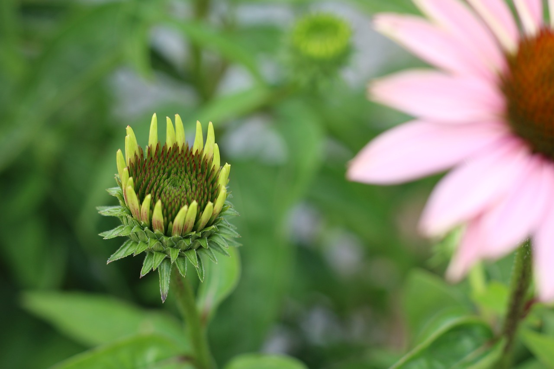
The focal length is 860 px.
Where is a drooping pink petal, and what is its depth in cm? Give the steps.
Position in the image: (421, 151)
Endpoints: (348, 169), (505, 128)
Size in pixels = sqrt((505 - 348)^2 + (169 - 128)^2) = 162 px
Physical size: about 3.4 cm
Depth = focal length * physical size / size in pixels = 860 * 3.4 / 162 = 18.0 cm
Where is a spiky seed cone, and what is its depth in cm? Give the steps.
Position in the image: (171, 201)
Endpoints: (164, 300), (169, 118)
Size in pixels = sqrt((169 - 164)^2 + (300 - 118)^2) = 182 px
Physical size: about 3.7 cm
Depth = focal length * physical size / size in pixels = 860 * 3.7 / 182 = 17.5 cm
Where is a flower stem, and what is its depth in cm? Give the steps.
Position in the image: (516, 301)
Endpoints: (503, 368), (527, 241)
Size in pixels = sqrt((527 - 503)^2 + (368 - 241)^2) = 129 px
Physical size: about 2.9 cm
Depth = focal length * physical size / size in pixels = 860 * 2.9 / 129 = 19.3 cm
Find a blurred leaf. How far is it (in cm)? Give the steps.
Position in the image: (100, 317)
Endpoints: (22, 302), (183, 332)
Size in pixels = sqrt((183 - 22)^2 + (332 - 302)^2) = 164 px
Physical size: about 5.4 cm
Depth = focal length * physical size / size in pixels = 860 * 5.4 / 164 = 28.3 cm
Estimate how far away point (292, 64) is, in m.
0.311
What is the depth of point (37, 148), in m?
0.377
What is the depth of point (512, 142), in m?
0.187
